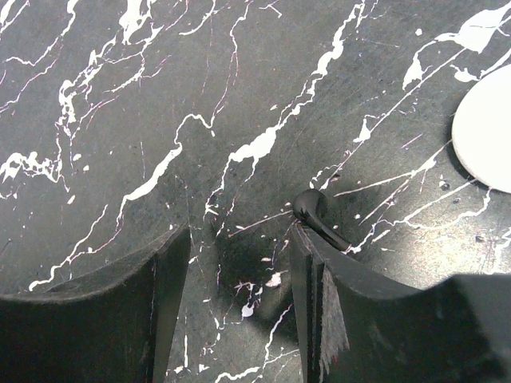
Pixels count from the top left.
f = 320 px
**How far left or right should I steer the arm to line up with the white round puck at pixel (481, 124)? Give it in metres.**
right 0.094 metres

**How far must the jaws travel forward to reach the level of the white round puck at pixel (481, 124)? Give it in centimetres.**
1.2 centimetres

